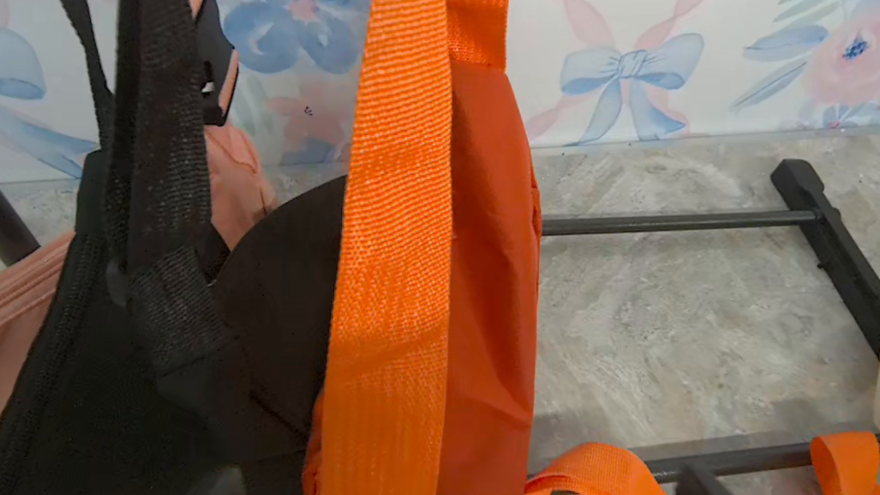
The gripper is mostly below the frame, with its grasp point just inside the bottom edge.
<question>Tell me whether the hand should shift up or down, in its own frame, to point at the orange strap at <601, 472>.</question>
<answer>down</answer>
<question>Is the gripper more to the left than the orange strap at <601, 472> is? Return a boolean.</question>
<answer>True</answer>
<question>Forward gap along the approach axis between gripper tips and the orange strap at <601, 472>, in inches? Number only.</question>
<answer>6.0</answer>
